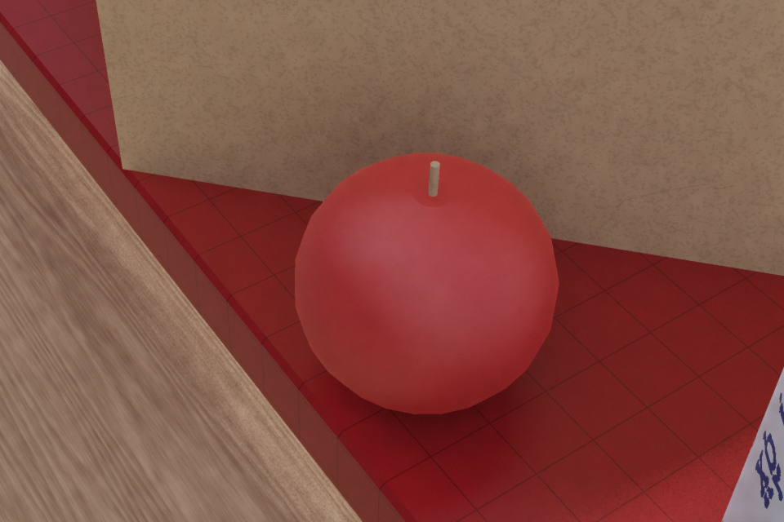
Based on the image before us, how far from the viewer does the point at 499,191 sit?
1.109 ft

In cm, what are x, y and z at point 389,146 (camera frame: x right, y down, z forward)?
(-0.1, -3.7, 40.4)

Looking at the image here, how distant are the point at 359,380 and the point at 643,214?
12.2cm

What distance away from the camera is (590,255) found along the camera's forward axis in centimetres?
41.3

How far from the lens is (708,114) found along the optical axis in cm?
37.1

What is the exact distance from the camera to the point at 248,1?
375mm

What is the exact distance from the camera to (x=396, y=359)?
325 mm

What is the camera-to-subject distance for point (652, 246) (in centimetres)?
41.2

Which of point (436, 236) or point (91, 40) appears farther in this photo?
point (91, 40)

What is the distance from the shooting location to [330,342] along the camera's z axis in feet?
1.094

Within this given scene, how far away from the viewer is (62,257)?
1.416 m

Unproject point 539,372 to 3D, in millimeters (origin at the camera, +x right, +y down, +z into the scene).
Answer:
(44, 34, 378)

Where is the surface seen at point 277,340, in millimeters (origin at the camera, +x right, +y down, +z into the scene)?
(-35, 24, 383)

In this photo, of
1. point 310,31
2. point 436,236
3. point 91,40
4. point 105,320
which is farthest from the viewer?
point 105,320

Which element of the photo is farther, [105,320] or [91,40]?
[105,320]

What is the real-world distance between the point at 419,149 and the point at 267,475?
863 millimetres

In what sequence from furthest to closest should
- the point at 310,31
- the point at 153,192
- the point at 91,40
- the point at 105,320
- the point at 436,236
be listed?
1. the point at 105,320
2. the point at 91,40
3. the point at 153,192
4. the point at 310,31
5. the point at 436,236

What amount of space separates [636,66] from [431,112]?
0.214 feet

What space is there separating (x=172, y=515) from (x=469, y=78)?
88.9 centimetres

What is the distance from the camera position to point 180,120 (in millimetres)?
414

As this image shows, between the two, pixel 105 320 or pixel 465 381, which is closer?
pixel 465 381

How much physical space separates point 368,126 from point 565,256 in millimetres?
78

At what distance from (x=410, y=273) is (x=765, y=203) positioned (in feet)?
0.440
